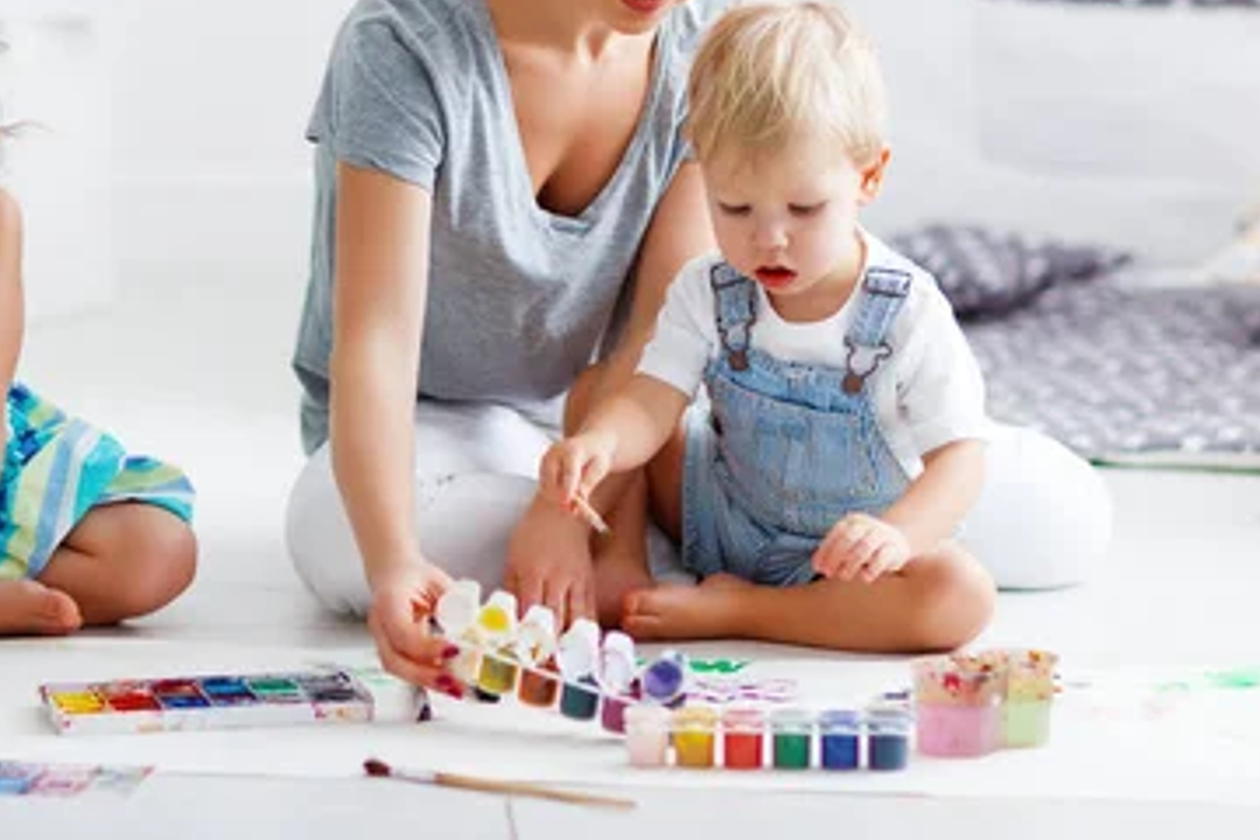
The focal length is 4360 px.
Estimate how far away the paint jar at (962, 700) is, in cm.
253.5
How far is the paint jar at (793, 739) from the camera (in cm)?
251.2
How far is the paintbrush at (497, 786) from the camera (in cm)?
247.7
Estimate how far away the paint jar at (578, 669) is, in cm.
257.0
